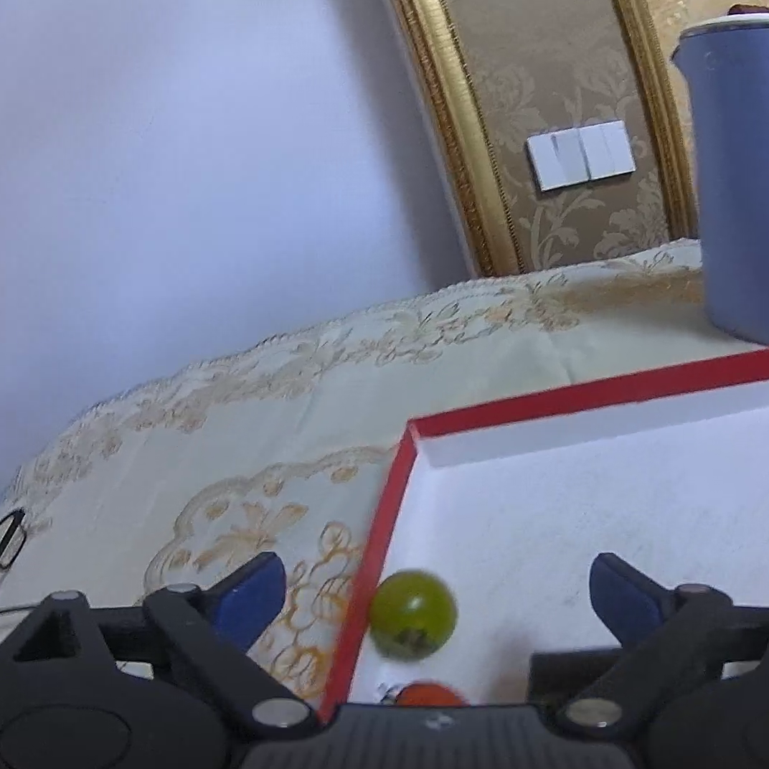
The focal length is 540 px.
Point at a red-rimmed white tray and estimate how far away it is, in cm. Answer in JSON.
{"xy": [633, 389], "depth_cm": 27.3}
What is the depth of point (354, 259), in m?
0.869
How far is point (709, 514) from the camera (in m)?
0.217
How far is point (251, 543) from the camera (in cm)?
30.2
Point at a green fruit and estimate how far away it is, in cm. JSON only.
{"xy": [413, 612], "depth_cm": 19.1}
